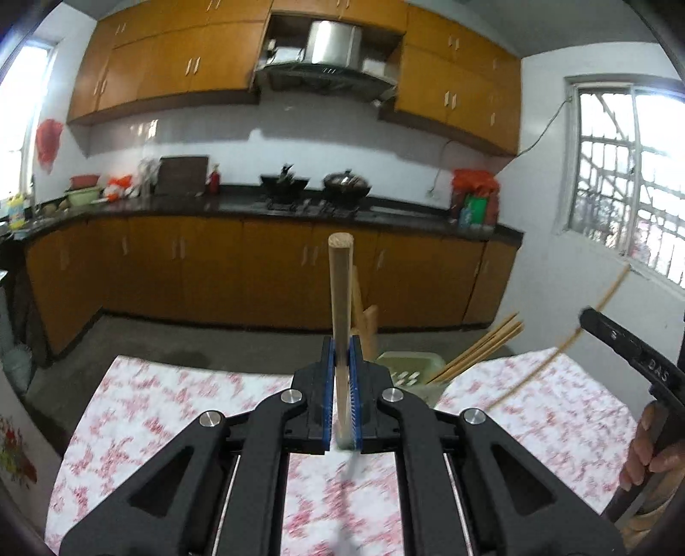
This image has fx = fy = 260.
Seen from the camera, the green holder seen at (407, 368) lies at a depth of 0.35 metres.
The camera is separated from the point at (181, 119) by 1.44 metres.
The point at (533, 309) lies at roughly 1.54 metres from the camera.
